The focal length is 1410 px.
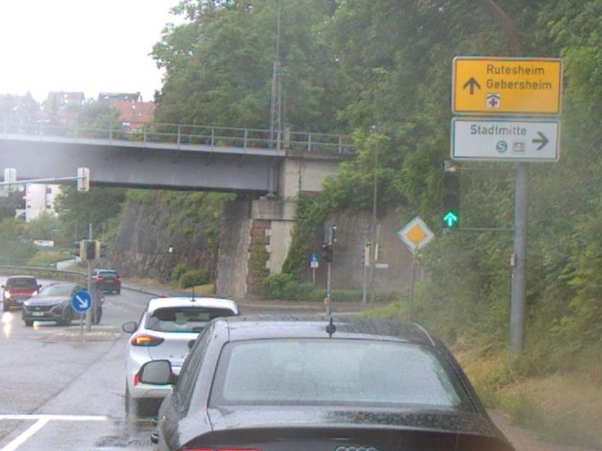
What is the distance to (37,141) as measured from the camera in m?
76.7

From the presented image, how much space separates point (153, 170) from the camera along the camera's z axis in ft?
261

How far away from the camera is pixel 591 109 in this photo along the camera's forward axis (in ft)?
68.3

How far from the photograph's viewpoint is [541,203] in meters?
23.6

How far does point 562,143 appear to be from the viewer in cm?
2099

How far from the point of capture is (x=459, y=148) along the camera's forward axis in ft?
68.7

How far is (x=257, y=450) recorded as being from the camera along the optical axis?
5.82 meters

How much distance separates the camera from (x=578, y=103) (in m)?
24.2
